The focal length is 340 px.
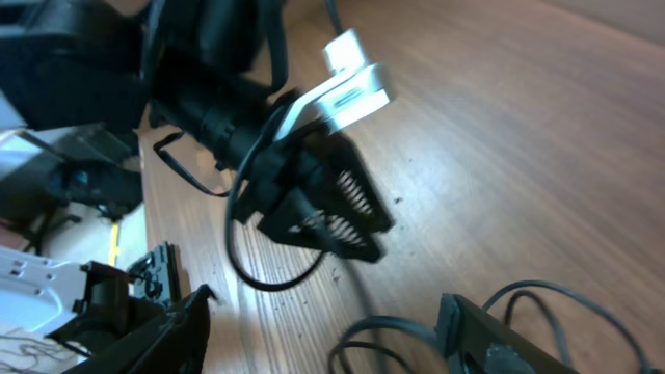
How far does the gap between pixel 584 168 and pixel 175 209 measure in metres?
0.64

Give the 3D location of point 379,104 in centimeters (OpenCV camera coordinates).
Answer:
(3.0, -4.8, 19.9)

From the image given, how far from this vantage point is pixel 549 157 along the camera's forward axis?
399mm

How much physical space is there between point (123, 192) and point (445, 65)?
6.620 feet

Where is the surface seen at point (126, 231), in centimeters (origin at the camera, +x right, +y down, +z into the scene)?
(-121.3, 26.9, 200.0)

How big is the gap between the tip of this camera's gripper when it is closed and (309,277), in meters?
0.36

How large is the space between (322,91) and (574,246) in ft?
1.03

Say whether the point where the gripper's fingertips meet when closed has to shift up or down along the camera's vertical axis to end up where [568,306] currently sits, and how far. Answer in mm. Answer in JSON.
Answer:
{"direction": "down", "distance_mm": 81}

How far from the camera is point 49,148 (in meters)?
2.06

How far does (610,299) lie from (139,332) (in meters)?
0.39

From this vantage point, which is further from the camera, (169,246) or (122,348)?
(169,246)

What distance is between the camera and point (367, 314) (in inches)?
15.47

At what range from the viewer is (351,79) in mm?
195

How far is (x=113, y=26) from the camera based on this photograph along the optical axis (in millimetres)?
196

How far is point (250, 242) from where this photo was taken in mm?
520

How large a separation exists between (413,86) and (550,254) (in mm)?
320

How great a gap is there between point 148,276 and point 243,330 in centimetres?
19.9

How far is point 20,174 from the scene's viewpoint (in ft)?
6.95

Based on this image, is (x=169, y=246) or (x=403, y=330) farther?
(x=169, y=246)

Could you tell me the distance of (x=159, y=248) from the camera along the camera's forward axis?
0.57 meters

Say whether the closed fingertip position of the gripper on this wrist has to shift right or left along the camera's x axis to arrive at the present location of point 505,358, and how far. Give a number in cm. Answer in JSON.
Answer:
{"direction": "right", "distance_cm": 3.4}

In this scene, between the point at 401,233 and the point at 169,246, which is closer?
the point at 401,233

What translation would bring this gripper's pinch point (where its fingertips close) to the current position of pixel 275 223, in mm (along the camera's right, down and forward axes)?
(-35, -10, 129)

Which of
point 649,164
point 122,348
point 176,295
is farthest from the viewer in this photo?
point 176,295

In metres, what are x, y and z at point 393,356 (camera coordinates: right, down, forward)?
(0.069, 0.183, 0.359)

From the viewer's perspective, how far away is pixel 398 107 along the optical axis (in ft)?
1.76

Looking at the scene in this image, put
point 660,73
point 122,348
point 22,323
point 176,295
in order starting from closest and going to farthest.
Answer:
point 122,348 → point 22,323 → point 660,73 → point 176,295
